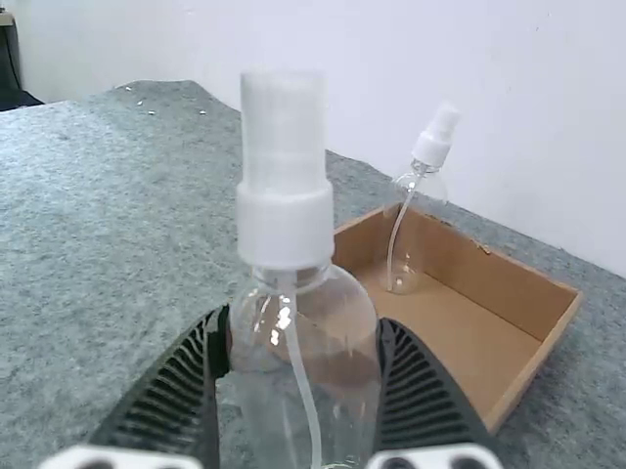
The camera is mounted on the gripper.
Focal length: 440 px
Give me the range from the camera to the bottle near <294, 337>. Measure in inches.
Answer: I'd say 4.2 inches.
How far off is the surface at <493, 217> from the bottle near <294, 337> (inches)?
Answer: Best guess: 17.6 inches.
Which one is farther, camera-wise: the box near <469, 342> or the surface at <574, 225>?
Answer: The surface at <574, 225>, it's more distant.
